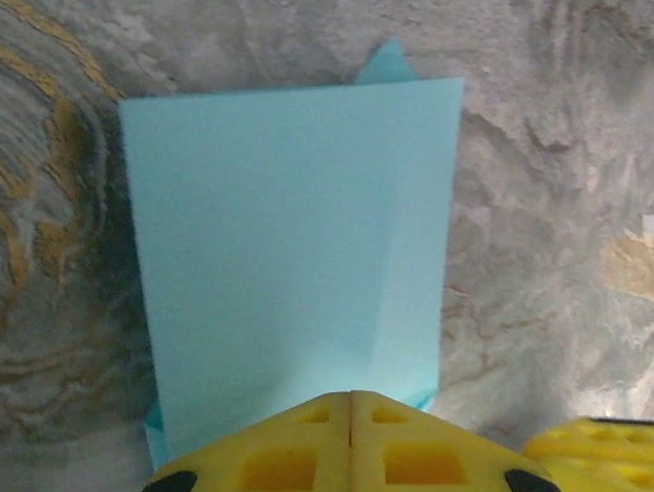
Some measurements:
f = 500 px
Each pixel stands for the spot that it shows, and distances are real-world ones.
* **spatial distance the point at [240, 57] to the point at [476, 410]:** 0.159 m
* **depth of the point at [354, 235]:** 0.122 m
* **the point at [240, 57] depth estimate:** 0.095 m
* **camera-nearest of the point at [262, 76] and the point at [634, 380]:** the point at [262, 76]
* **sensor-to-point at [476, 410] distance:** 0.192 m
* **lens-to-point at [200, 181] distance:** 0.090 m
